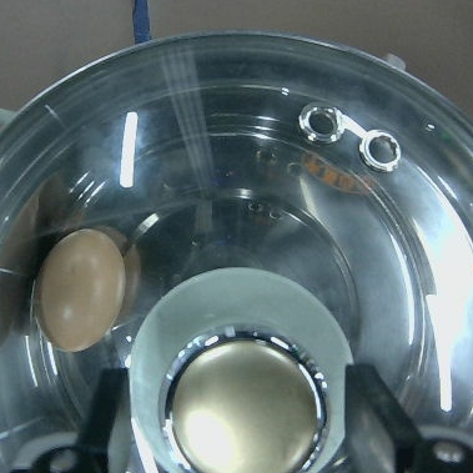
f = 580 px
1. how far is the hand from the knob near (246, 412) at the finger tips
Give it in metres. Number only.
0.010
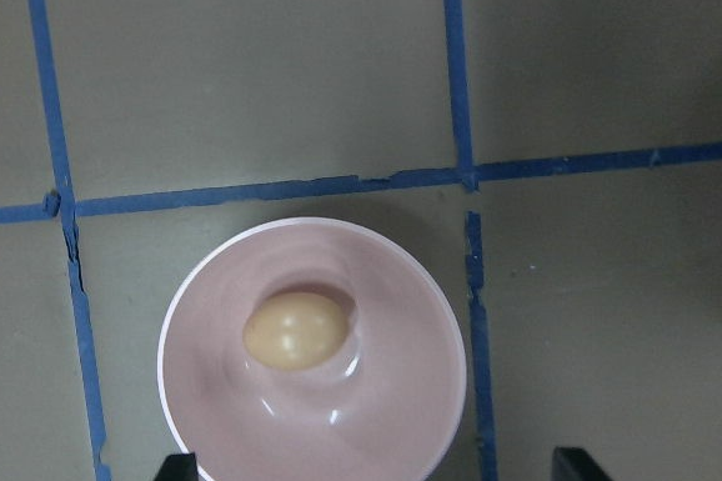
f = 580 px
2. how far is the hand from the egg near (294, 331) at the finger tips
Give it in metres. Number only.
0.153
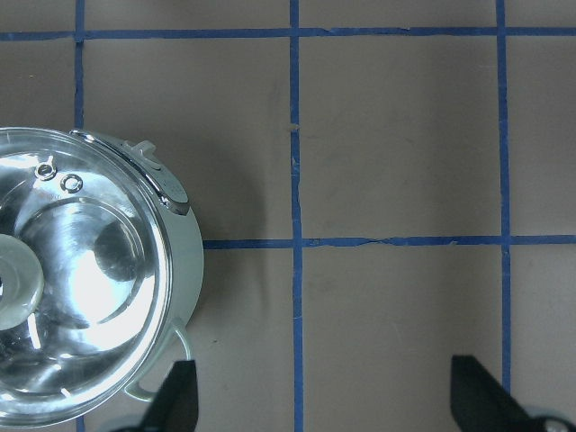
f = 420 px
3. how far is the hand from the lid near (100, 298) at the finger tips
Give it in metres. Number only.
0.312
